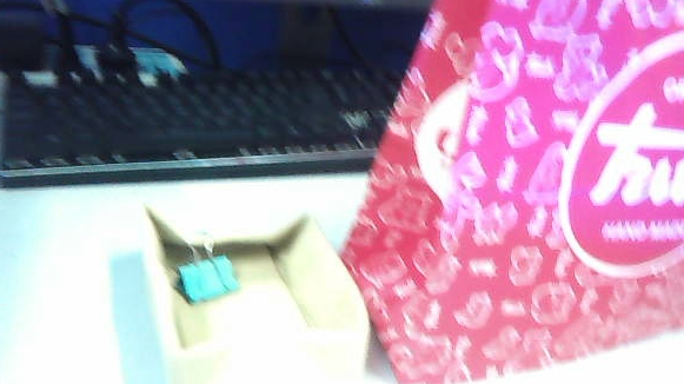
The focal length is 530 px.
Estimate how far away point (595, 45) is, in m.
0.217
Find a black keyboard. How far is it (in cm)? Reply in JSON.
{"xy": [73, 128], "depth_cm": 40.7}
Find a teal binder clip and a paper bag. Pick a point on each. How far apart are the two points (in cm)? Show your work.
Teal binder clip: pixel (208, 278), depth ≈ 31.8 cm
Paper bag: pixel (515, 243), depth ≈ 25.9 cm
Difference across the image ≈ 16.2 cm
Depth difference = 31.8 - 25.9 = 5.9 cm
Total distance = sqrt(difference across the image^2 + depth difference^2) = sqrt(16.2^2 + 5.9^2) = 17.2 cm
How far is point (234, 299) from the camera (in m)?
0.320
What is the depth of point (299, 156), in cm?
46.3
